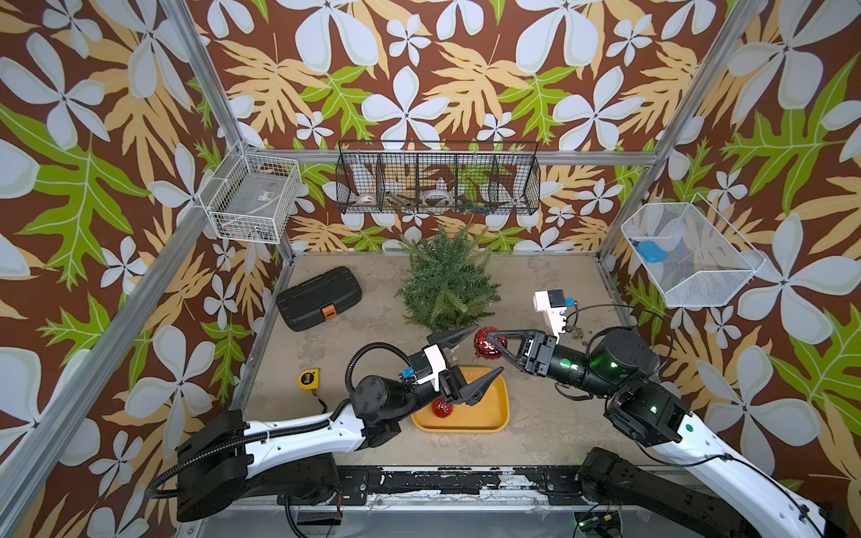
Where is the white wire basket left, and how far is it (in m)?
(249, 198), 0.872 m
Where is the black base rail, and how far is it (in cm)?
(373, 483), 76.2 cm
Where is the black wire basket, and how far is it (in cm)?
(380, 176), 98.1 cm
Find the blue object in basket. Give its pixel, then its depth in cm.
(652, 252), 87.0 cm
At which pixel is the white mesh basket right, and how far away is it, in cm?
(706, 264), 79.5 cm
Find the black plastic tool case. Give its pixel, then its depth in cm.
(310, 302), 102.4 cm
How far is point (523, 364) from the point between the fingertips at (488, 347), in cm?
6.6
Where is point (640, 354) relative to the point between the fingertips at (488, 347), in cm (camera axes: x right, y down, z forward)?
18.2, -0.9, -10.4
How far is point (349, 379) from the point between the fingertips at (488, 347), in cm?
22.7
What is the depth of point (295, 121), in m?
0.885
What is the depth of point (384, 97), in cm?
83.5
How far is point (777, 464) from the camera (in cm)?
63.0
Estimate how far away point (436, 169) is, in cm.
96.8
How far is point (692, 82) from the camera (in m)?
0.813
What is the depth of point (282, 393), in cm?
89.9
